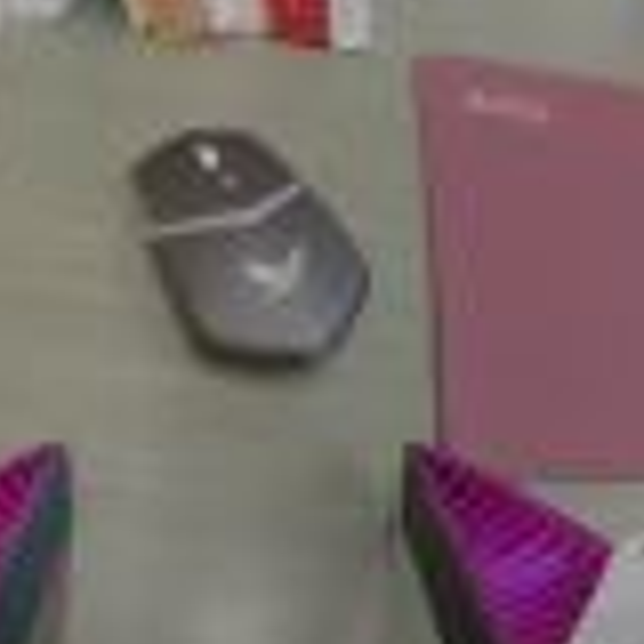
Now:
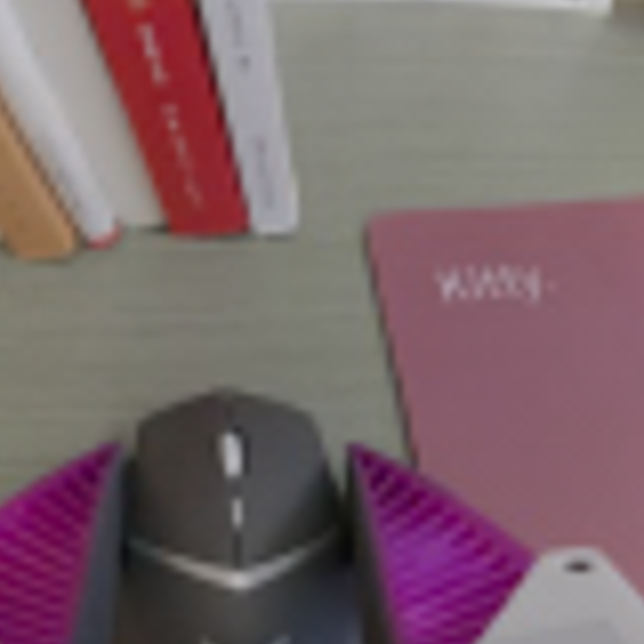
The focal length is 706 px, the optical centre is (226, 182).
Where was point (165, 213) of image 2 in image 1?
[270, 19]
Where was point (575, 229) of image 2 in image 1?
[583, 92]
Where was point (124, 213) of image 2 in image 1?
[241, 16]
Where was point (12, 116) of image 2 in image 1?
out of view
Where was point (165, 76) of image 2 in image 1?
out of view
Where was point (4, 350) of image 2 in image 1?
[136, 90]
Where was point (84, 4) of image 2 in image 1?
out of view
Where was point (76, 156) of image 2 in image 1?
out of view
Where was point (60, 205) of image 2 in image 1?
out of view
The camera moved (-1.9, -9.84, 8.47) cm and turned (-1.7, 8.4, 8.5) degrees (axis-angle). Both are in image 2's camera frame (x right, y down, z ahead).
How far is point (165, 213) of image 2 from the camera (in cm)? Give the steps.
In image 1: (270, 19)
Lens distortion: small
With the camera's turn undone = (270, 19) rotated by (1.7, -8.4, -8.5) degrees = (140, -1)
Parallax in y = -1 - 213 = -214 px
Pixels from centre = -1 - 182 = -183 px
Depth = (focal length · move down - pixels from centre · move ahead) / parallax = (706 · (-9.84) - (-183) · 8.47) / (-214) = (-6947.04 - (-1550.01)) / (-214) = -5397.03 / (-214) = 25.2 cm
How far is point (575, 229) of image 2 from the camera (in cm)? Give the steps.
In image 1: (583, 92)
Lens distortion: too large to triangulate
Estimated depth ≈ 26.5 cm
